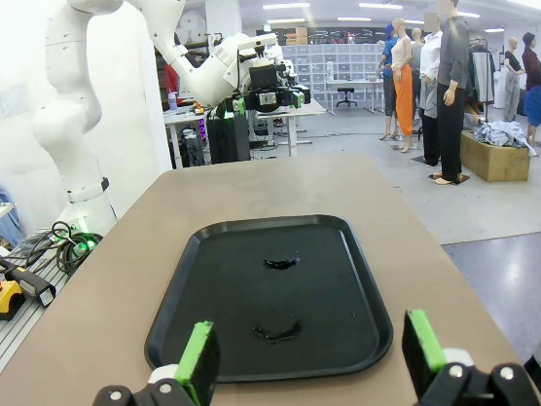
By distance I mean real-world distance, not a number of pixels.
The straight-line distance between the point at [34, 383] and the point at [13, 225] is 214.1 cm.
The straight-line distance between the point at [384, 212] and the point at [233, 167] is 48.4 cm.
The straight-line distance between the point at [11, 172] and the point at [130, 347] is 224.0 cm.
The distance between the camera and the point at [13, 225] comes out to 187.3 cm.
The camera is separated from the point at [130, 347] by 35.9 cm.
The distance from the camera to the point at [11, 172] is 188.7 cm.
